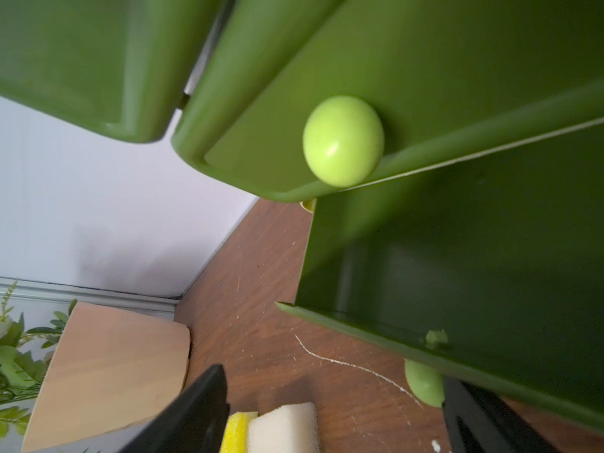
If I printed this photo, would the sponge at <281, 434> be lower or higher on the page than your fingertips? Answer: The sponge at <281, 434> is lower in the photo.
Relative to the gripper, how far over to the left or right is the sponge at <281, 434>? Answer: The lateral shift required before the jaws line up with the sponge at <281, 434> is 3.3 cm left.
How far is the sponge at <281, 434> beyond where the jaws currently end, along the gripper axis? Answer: Moving straight along its axis, the tool tip reaches the level of the sponge at <281, 434> after 4.9 cm.
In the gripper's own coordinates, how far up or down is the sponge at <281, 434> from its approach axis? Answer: Viewed through the wrist-mounted camera, the sponge at <281, 434> is displaced vertically from the gripper's boresight by 13.3 cm down.
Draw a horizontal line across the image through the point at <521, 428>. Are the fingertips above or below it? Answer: The fingertips appear above the point at <521, 428> in the image.
